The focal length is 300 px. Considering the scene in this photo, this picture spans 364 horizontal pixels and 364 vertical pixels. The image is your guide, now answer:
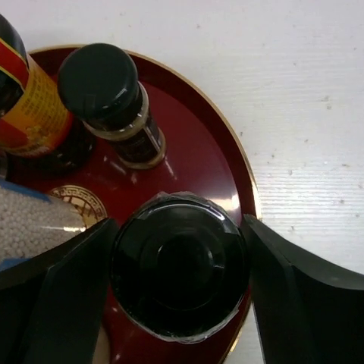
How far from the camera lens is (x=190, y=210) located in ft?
0.38

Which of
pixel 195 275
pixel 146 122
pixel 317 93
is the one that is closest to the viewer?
pixel 195 275

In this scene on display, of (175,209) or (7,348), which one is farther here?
(175,209)

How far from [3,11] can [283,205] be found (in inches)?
12.84

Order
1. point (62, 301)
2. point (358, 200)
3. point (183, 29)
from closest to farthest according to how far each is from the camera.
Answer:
1. point (62, 301)
2. point (358, 200)
3. point (183, 29)

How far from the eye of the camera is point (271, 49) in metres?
0.26

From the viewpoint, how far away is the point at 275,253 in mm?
96

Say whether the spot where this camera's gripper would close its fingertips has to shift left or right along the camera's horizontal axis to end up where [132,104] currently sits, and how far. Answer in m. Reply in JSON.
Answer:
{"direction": "left", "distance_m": 0.023}

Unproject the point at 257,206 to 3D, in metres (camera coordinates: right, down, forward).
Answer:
(0.053, 0.017, 0.207)

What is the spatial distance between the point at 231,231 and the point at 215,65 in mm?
192

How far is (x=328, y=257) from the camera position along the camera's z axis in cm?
22.0

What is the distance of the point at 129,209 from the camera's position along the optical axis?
0.785ft

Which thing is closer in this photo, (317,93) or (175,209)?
(175,209)

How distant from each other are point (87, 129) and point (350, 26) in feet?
0.81

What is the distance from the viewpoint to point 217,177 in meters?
0.24

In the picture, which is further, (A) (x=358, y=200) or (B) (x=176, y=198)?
(A) (x=358, y=200)

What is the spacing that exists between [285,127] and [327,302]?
8.07 inches

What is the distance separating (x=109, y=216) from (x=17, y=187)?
7.7cm

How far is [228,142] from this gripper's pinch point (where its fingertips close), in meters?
0.10

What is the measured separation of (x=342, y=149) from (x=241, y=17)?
151mm

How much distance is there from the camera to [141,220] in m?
0.12

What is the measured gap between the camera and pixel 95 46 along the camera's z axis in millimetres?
151

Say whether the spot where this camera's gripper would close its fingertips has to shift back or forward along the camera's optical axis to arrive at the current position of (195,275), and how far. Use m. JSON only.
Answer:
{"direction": "back", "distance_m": 0.038}

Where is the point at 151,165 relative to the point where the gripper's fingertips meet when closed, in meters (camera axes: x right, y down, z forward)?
(-0.022, -0.034, 0.090)

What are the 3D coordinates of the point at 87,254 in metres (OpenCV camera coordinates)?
(-0.035, 0.027, 0.110)

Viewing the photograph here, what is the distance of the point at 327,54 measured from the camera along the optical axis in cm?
25.7

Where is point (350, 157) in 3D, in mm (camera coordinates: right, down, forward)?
(135, -20, 235)
